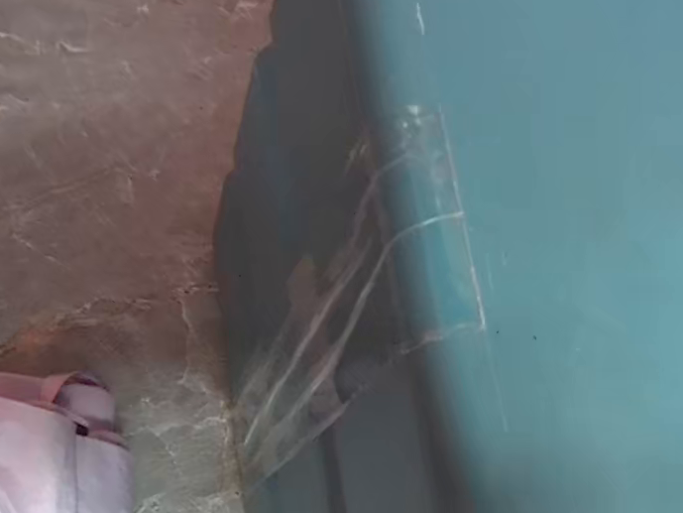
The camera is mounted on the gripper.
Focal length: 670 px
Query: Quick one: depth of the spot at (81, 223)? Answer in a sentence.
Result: Seen from the camera, the spot at (81, 223) lies at a depth of 35.4 centimeters.
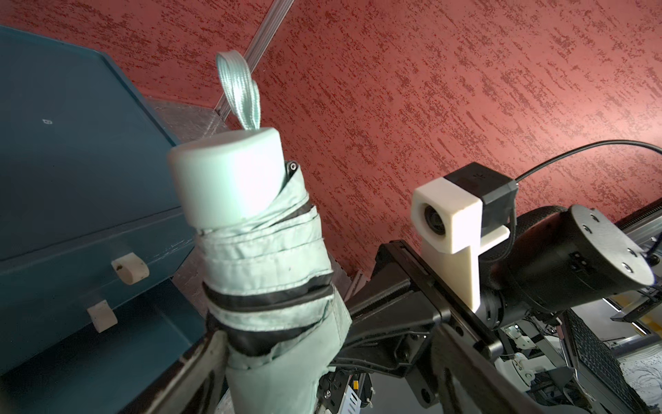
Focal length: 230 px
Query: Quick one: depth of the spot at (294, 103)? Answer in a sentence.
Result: Seen from the camera, the spot at (294, 103) lies at a depth of 76.1 centimeters.
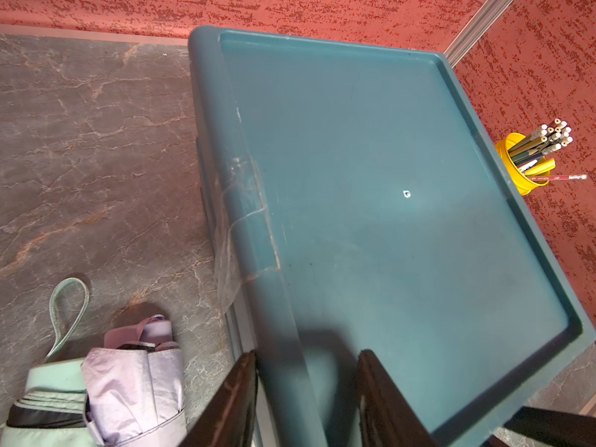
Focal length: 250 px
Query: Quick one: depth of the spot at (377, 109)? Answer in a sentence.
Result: Seen from the camera, the spot at (377, 109) lies at a depth of 14.9 centimeters.
